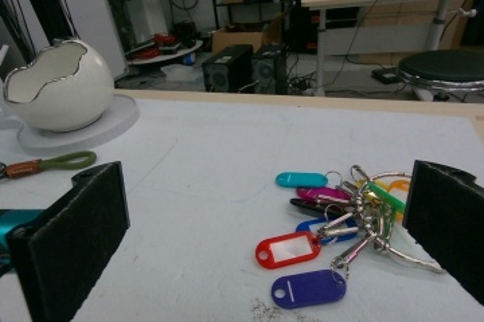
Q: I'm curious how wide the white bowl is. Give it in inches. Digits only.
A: 4.9
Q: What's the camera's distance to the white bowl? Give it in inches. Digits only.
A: 13.3
